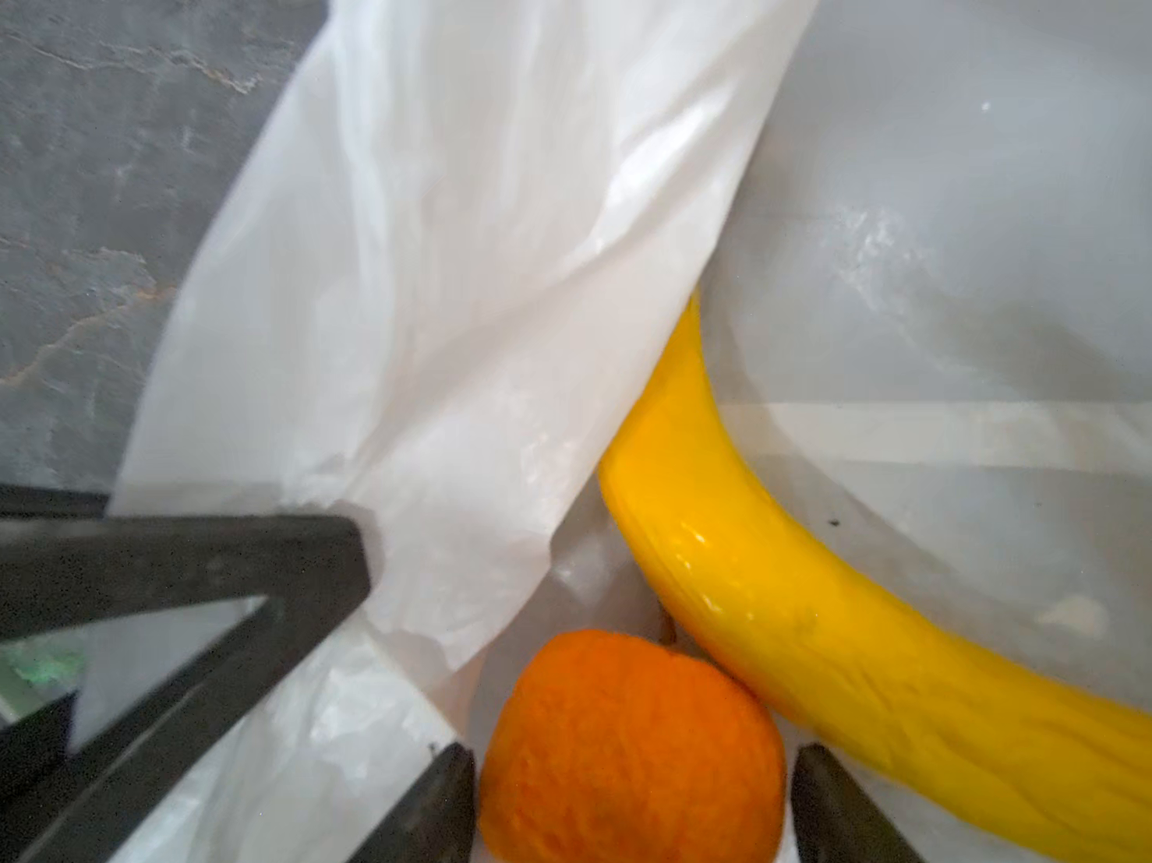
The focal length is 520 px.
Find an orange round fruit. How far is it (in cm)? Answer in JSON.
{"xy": [634, 752], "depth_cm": 8.1}
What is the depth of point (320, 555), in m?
0.09
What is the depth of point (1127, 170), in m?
0.11
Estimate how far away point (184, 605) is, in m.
0.07
